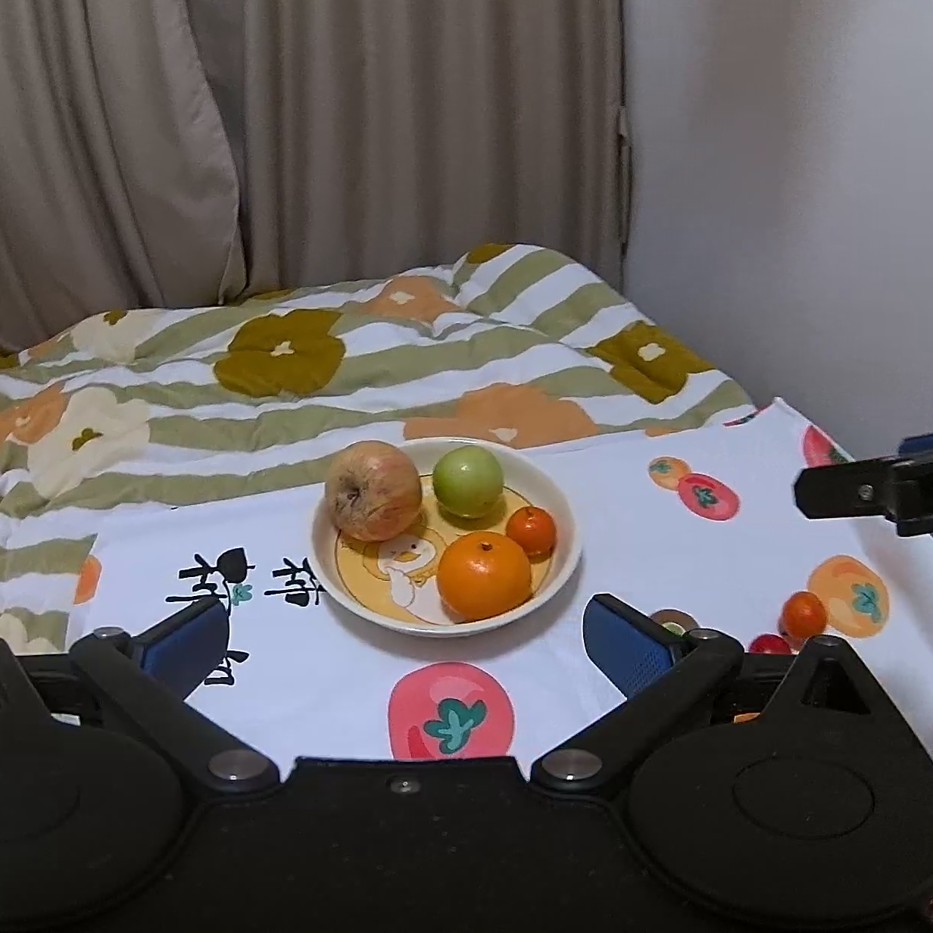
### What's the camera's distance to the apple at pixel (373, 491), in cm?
about 39.3 cm

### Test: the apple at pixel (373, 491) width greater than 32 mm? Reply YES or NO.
YES

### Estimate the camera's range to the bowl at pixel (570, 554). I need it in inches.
about 14.7 in

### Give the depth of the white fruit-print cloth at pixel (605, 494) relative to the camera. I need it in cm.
about 47.1 cm

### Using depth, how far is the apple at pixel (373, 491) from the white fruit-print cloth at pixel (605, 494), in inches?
about 8.3 in

